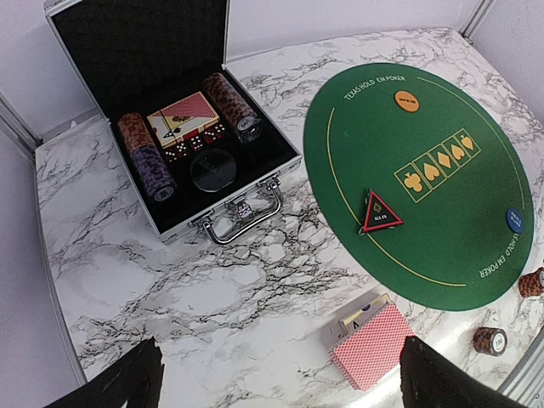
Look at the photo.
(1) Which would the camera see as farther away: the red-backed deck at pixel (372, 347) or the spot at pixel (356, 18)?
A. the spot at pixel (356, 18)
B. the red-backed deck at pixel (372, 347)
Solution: A
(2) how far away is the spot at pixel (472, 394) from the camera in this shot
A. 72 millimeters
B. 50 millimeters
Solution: B
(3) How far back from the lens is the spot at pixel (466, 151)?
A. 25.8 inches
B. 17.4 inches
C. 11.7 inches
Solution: B
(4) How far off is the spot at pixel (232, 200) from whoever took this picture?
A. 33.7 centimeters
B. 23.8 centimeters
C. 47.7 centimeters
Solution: A
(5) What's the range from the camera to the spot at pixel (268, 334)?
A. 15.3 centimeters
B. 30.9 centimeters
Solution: B
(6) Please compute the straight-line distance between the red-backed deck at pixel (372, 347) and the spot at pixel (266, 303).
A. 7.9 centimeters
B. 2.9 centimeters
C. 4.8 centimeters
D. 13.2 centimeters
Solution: D
